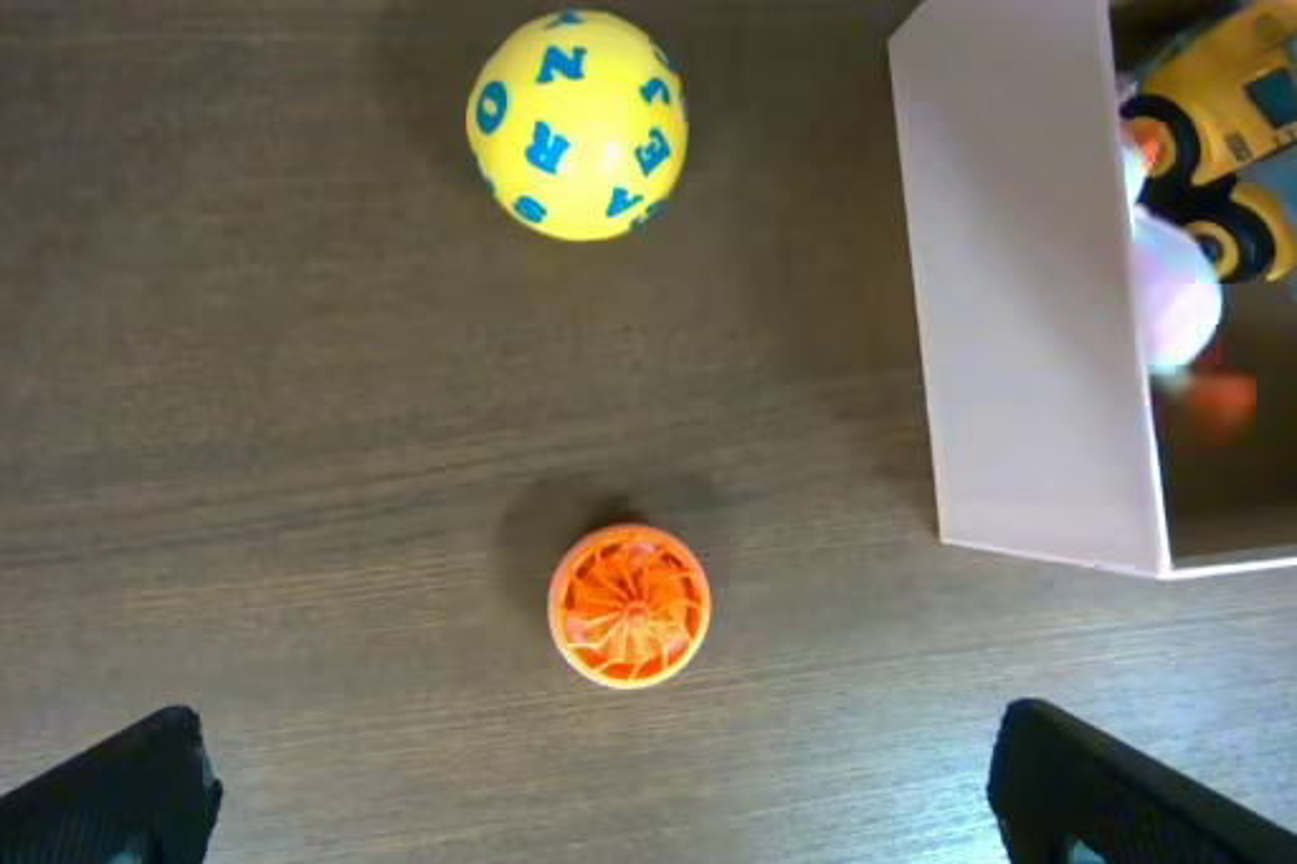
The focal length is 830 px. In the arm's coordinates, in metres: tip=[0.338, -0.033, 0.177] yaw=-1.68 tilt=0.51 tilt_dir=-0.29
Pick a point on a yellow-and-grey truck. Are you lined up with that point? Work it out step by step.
Yellow-and-grey truck: pixel (1255, 105)
Where the gripper would land: (553, 589)
Error right in the picture ≈ 0.219 m
Error up in the picture ≈ 0.157 m
Picture right, in the arm's axes = (cos(yaw), sin(yaw)) = (cos(-1.68), sin(-1.68)) = (-0.109, -0.994)
Picture up, in the arm's axes = (-sin(yaw), cos(yaw)) = (0.994, -0.109)
Move = error right × picture right + error up × picture up = 0.219 × (-0.109, -0.994) + 0.157 × (0.994, -0.109) = (0.132, -0.235) m
New position = tip + move = (0.338, -0.033) + (0.132, -0.235) = (0.470, -0.268) m
Distance to move = √(0.132² + (-0.235)²) = 0.270 m
Lined up (within 0.02 m)? 0.270 ≥ 0.02, so no
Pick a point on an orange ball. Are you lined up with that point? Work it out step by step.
Orange ball: pixel (632, 604)
Where the gripper would land: (553, 589)
Error right in the picture ≈ 0.024 m
Error up in the picture ≈ -0.003 m
Picture right, in the arm's axes = (cos(yaw), sin(yaw)) = (cos(-1.68), sin(-1.68)) = (-0.109, -0.994)
Picture up, in the arm's axes = (-sin(yaw), cos(yaw)) = (0.994, -0.109)
Move = error right × picture right + error up × picture up = 0.024 × (-0.109, -0.994) + (-0.003) × (0.994, -0.109) = (-0.006, -0.024) m
New position = tip + move = (0.338, -0.033) + (-0.006, -0.024) = (0.332, -0.057) m
Distance to move = √((-0.006)² + (-0.024)²) = 0.025 m
Lined up (within 0.02 m)? 0.025 ≥ 0.02, so no
